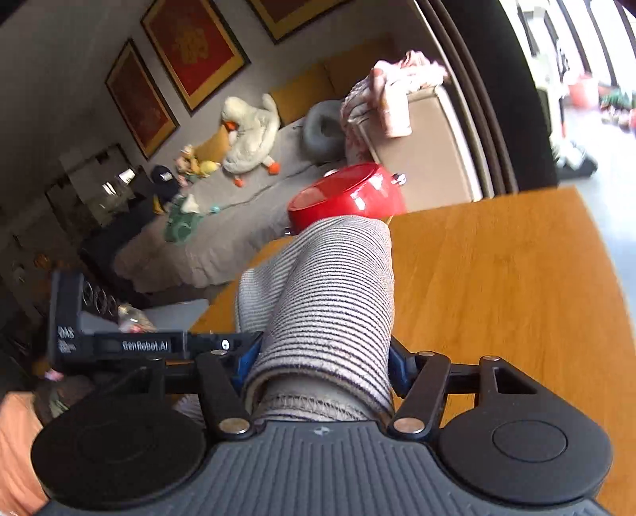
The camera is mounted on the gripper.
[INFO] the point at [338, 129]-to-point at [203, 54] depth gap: 10 inches.
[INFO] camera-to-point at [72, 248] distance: 87 inches.
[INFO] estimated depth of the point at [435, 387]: 3 inches.
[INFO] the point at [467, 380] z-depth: 3 inches.
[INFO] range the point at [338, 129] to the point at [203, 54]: 50 inches.
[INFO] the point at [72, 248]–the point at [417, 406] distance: 131 inches.
